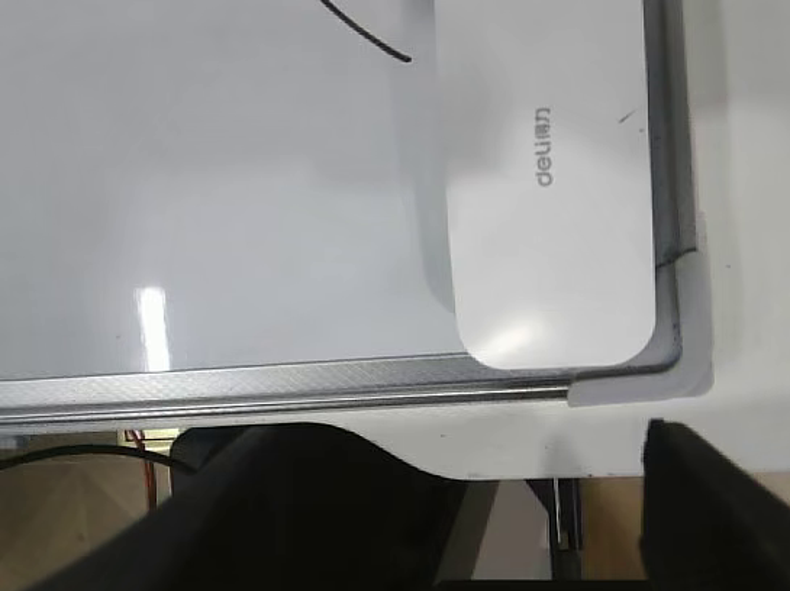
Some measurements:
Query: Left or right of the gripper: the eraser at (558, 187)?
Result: right
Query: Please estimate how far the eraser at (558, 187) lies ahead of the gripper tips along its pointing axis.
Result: 103 millimetres
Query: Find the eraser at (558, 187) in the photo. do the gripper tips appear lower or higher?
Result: lower
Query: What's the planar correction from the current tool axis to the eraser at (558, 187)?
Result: right by 31 millimetres; up by 23 millimetres
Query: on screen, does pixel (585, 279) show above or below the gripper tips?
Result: above
